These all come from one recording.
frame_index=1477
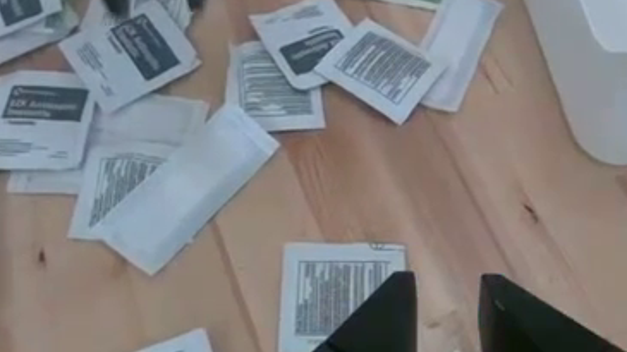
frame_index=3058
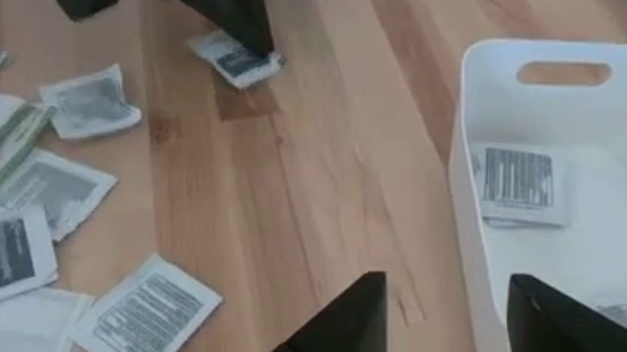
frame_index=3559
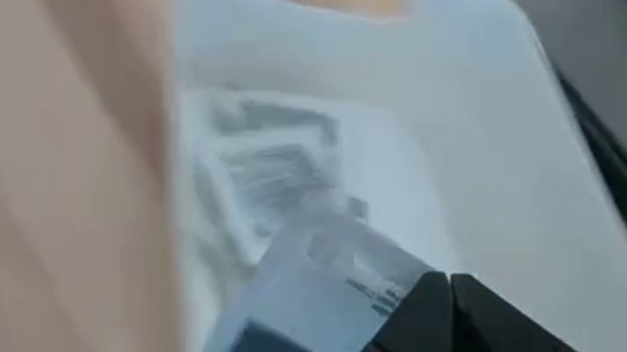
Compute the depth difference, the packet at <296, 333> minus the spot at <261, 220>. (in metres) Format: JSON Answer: {"value_m": -0.103}
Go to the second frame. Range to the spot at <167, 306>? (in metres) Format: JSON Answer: {"value_m": 0.296}
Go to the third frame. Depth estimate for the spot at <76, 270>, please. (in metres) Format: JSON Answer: {"value_m": 0.199}
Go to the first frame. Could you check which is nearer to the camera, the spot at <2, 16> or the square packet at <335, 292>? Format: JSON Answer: {"value": "square packet at <335, 292>"}
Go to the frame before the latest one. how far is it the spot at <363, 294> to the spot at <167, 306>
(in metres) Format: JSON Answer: {"value_m": 0.223}
